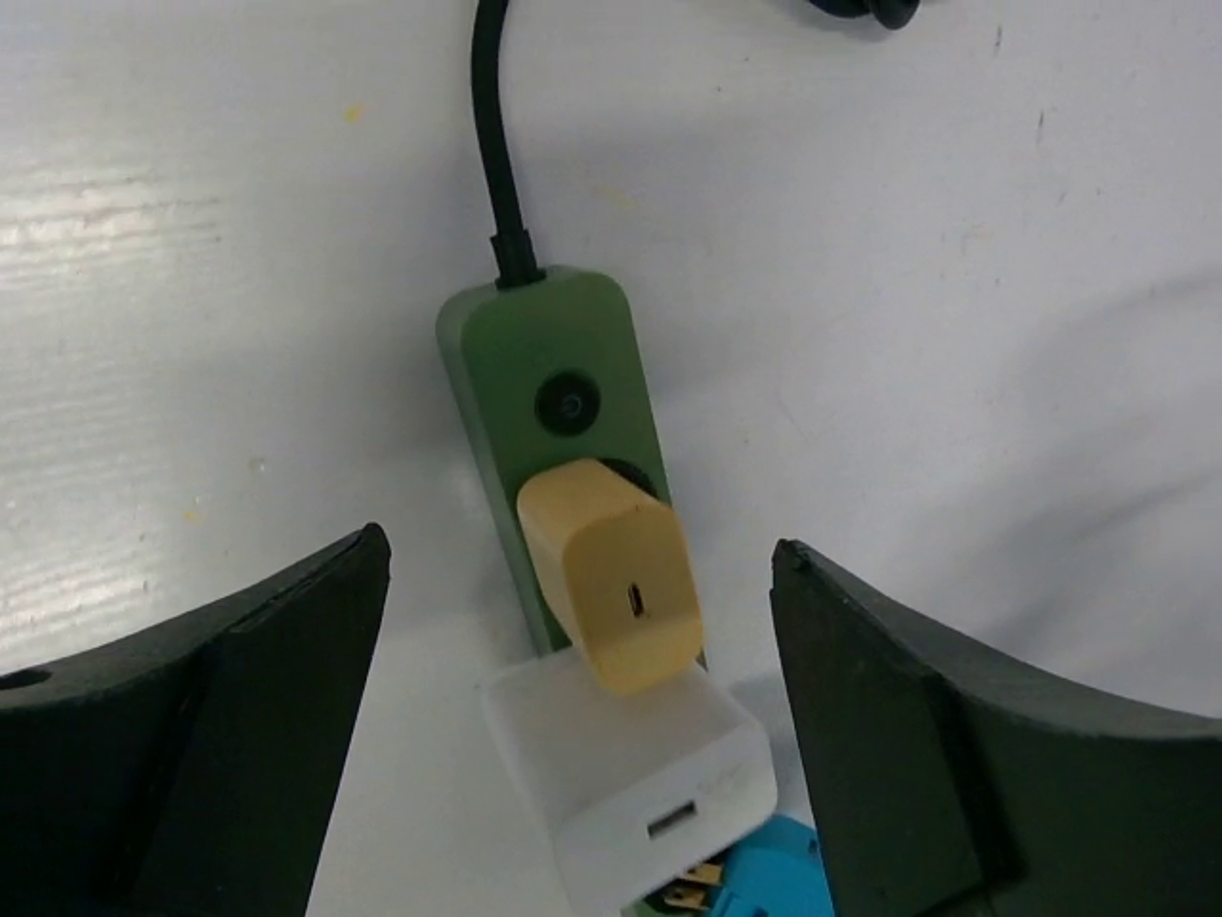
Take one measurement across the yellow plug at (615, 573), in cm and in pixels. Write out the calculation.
Real span: about 5.7 cm
Opposite edges: (578, 460), (653, 685)
Span in the image = sqrt((653 - 578)^2 + (685 - 460)^2) = 237 px
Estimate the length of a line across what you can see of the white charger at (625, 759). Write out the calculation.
Real span: about 5.2 cm
Opposite edges: (529, 806), (739, 706)
Span in the image = sqrt((739 - 529)^2 + (806 - 706)^2) = 233 px
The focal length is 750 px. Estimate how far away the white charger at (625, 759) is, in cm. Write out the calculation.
Depth = focal length * real span / span in the image = 750 * 5.2 / 233 = 16.7 cm
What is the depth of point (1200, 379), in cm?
34.4
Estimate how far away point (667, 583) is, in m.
0.164
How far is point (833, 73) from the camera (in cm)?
22.9
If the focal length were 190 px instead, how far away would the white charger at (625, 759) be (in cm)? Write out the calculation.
Depth = focal length * real span / span in the image = 190 * 5.2 / 233 = 4.2 cm
